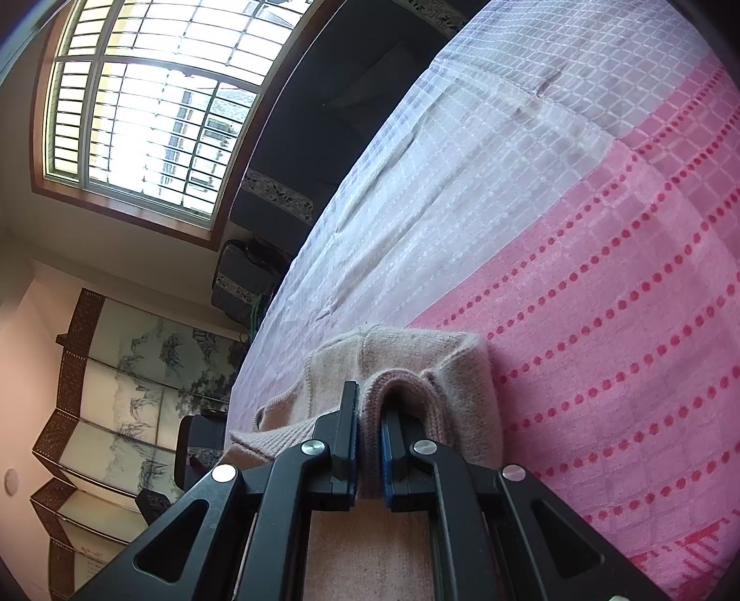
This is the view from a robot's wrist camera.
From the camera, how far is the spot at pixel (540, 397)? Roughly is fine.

83 millimeters

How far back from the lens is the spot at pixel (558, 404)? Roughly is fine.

76 millimeters

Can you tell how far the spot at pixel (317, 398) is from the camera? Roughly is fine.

219 millimeters

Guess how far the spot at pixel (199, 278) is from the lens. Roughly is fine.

1775 millimeters

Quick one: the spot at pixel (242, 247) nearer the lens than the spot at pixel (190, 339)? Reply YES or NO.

YES

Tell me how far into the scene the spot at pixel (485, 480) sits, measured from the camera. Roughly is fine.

66 millimeters

